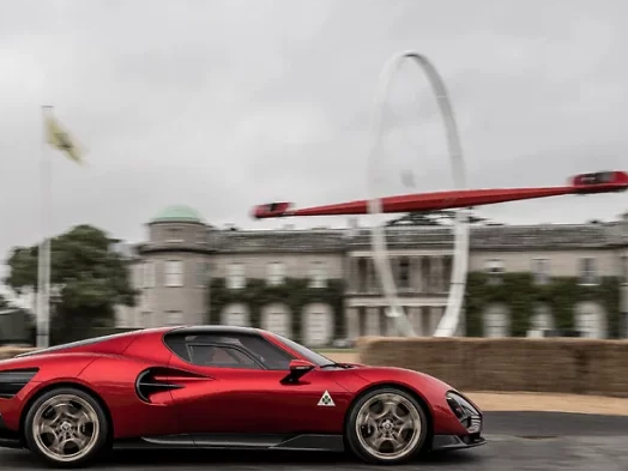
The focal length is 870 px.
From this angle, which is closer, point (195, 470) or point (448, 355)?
point (195, 470)

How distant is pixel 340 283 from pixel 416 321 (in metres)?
7.11

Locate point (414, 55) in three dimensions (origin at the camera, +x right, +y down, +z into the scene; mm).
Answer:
(3682, -6701, 33243)

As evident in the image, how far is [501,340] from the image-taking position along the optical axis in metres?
18.4

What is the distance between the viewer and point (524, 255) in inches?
2808

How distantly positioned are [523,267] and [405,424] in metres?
65.5

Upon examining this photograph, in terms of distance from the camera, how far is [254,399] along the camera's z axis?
7206mm

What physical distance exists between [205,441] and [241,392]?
0.51 meters

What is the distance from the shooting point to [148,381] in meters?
7.23

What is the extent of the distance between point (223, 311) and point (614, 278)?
31044 millimetres

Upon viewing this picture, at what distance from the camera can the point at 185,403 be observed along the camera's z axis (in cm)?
721

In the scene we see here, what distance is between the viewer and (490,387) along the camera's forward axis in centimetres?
1813

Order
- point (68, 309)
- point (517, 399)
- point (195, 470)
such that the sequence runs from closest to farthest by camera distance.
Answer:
point (195, 470) < point (517, 399) < point (68, 309)

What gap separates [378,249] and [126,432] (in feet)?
77.1

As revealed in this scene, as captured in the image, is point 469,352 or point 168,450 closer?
point 168,450

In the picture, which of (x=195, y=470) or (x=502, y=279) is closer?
(x=195, y=470)

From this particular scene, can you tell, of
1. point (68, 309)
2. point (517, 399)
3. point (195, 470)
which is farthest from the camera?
point (68, 309)

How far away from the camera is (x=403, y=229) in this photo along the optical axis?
7522 centimetres

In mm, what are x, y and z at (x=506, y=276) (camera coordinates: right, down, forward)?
(14821, 3221, 69319)

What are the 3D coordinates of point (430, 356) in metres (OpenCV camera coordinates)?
(2.40, 2.53, 18.31)

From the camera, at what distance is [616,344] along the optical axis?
59.7 ft

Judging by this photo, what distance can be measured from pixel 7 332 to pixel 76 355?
104 ft

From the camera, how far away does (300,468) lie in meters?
7.25
